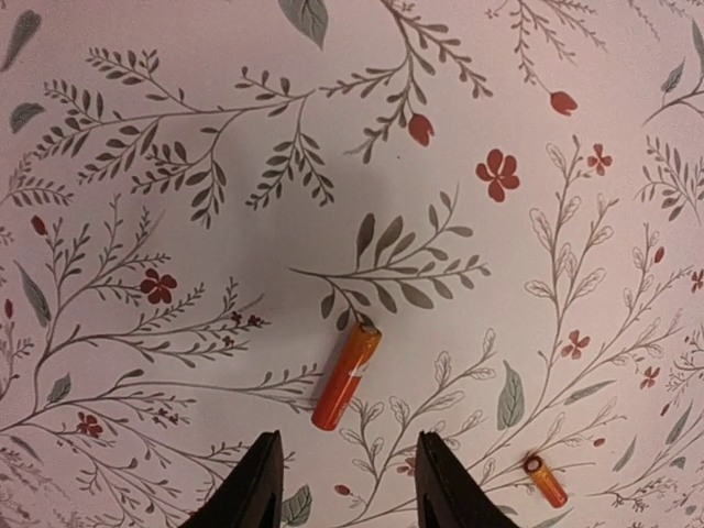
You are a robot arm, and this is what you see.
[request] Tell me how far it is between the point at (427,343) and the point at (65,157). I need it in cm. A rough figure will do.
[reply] roughly 16 cm
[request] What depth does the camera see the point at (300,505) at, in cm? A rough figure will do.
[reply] roughly 15 cm
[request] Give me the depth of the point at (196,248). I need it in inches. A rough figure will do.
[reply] roughly 5 in
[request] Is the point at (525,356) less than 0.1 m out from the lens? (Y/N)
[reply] N
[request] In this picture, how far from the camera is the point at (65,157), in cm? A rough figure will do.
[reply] roughly 11 cm
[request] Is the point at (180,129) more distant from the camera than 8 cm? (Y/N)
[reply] Y
